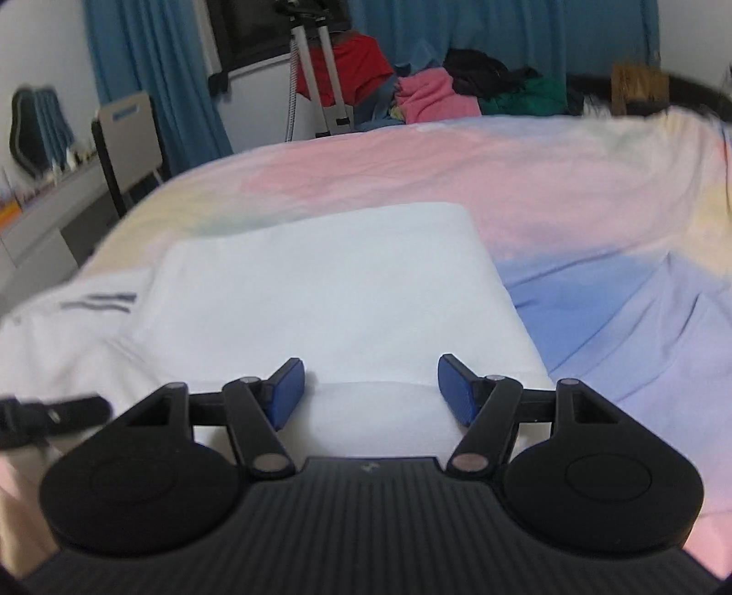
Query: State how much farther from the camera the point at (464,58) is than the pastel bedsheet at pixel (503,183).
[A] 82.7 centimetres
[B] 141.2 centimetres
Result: [A]
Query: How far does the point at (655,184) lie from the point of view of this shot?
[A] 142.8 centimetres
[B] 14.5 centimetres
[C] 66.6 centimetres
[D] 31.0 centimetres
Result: [D]
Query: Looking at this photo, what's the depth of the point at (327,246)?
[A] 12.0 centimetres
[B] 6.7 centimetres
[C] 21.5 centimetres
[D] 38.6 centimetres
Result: [C]
